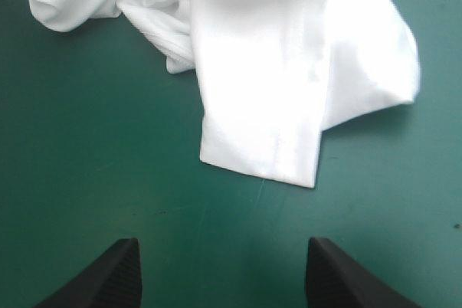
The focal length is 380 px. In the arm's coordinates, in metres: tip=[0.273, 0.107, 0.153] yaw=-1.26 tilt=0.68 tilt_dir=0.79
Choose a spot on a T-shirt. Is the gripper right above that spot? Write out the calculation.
T-shirt: pixel (270, 100)
Spot straight below the gripper: (270, 262)
Offset right in the picture ≈ 0.004 m
Offset up in the picture ≈ 0.082 m
Picture right, in the arm's axes = (cos(yaw), sin(yaw)) = (cos(-1.26), sin(-1.26)) = (0.306, -0.952)
Picture up, in the arm's axes = (-sin(yaw), cos(yaw)) = (0.952, 0.306)
Move = offset right × picture right + offset up × picture up = 0.004 × (0.306, -0.952) + 0.082 × (0.952, 0.306) = (0.079, 0.021) m
Target = tip + move = (0.273, 0.107) + (0.079, 0.021) = (0.352, 0.128) m
Distance to move = √(0.079² + 0.021²) = 0.082 m
Lined up (within 0.02 m)? 0.082 ≥ 0.02, so no
